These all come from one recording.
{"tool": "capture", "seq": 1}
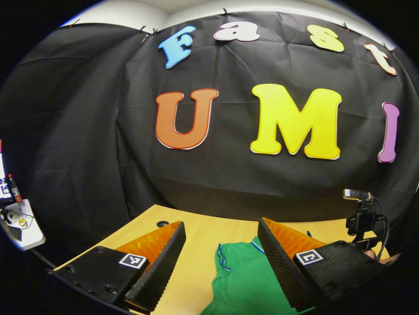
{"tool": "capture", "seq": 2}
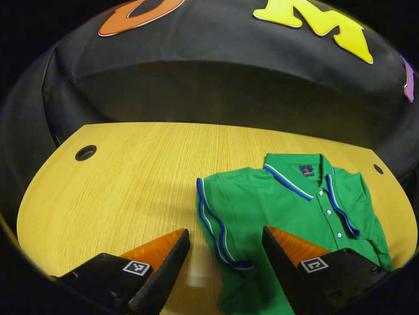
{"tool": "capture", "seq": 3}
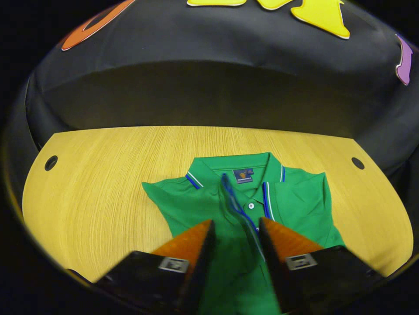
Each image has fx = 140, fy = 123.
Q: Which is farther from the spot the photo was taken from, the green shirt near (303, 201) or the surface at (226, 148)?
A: the surface at (226, 148)
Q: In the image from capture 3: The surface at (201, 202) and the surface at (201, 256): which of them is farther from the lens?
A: the surface at (201, 202)
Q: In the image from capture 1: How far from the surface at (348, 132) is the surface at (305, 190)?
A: 31.2 centimetres
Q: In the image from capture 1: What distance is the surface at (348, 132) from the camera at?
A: 31.4 centimetres
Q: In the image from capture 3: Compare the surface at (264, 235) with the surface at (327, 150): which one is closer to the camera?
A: the surface at (264, 235)
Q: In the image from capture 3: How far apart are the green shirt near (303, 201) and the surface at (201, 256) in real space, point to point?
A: 17.4 centimetres
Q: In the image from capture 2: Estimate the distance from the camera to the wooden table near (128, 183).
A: 19.9 centimetres
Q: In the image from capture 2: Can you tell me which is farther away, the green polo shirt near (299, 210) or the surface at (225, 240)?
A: the green polo shirt near (299, 210)
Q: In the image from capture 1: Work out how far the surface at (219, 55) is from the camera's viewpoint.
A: 45.1 centimetres
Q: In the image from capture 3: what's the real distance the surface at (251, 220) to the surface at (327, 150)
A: 30.2 centimetres
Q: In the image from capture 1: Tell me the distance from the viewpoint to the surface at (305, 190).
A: 41.6 centimetres
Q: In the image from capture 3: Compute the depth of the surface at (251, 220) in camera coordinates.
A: 14.9 centimetres
